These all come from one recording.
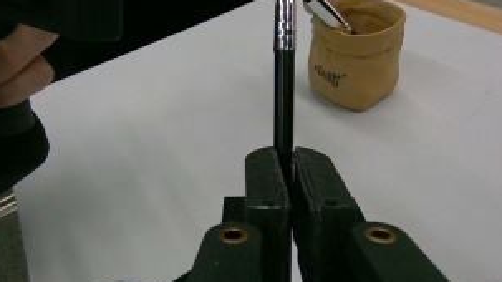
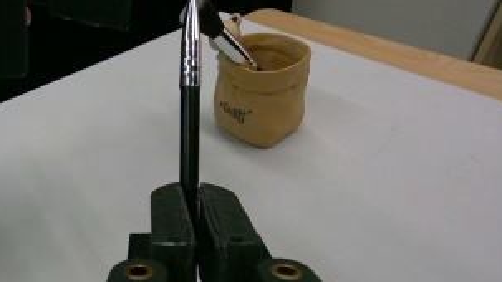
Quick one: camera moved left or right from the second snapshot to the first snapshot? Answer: left
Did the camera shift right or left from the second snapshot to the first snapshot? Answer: left
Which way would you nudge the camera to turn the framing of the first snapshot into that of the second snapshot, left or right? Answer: right
